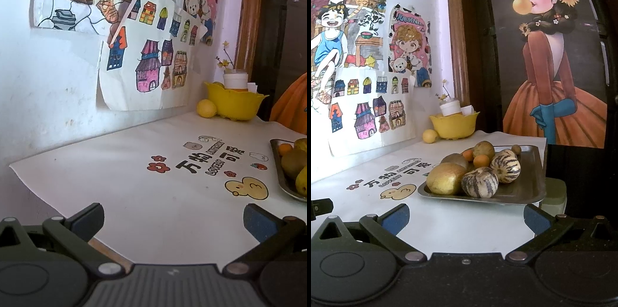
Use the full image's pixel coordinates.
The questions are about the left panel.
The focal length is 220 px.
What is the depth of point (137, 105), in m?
0.425
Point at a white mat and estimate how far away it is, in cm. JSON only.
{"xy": [142, 184], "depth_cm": 25.5}
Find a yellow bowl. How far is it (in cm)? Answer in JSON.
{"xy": [234, 101], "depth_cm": 63.3}
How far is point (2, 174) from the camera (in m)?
0.220
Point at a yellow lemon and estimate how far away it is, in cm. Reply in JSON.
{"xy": [206, 108], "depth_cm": 63.8}
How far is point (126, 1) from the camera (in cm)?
31.2
